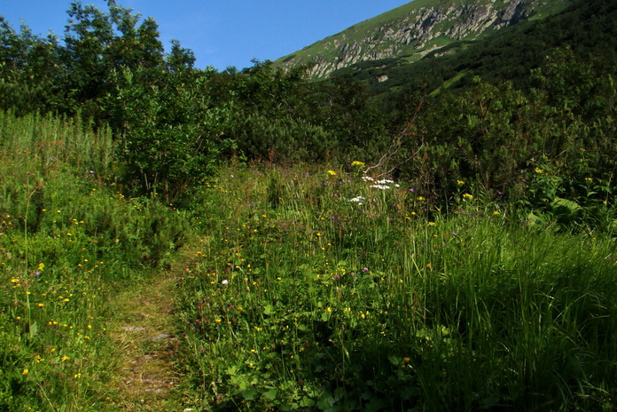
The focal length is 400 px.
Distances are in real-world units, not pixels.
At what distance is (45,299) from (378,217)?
10.8ft

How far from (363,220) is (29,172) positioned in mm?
5016

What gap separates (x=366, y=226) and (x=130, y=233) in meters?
3.02

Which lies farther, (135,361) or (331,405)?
(135,361)

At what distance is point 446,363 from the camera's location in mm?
2184

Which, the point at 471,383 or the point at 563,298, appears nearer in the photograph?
the point at 471,383

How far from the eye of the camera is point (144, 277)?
193 inches

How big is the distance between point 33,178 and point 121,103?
6.76 feet

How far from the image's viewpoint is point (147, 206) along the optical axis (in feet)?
20.0

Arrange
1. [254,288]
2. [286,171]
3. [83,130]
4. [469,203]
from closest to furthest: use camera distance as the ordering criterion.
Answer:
[254,288] → [469,203] → [286,171] → [83,130]

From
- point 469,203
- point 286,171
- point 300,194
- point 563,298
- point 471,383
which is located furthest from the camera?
point 286,171

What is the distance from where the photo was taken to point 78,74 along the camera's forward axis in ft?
45.4

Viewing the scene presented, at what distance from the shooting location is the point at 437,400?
2051 mm

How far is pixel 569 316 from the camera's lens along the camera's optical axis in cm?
226

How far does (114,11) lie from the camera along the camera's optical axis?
23.6 metres

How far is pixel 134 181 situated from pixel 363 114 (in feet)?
45.8

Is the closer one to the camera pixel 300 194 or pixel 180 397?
pixel 180 397

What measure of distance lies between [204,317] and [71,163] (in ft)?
18.2

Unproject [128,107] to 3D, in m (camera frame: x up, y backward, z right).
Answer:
(1.56, -6.75, -2.87)

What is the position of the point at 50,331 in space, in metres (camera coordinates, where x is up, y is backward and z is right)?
(-0.93, -3.04, -1.89)

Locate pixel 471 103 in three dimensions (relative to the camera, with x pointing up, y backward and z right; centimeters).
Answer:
(178, -693, 285)

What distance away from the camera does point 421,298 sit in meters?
2.86

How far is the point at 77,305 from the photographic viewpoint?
12.2 feet
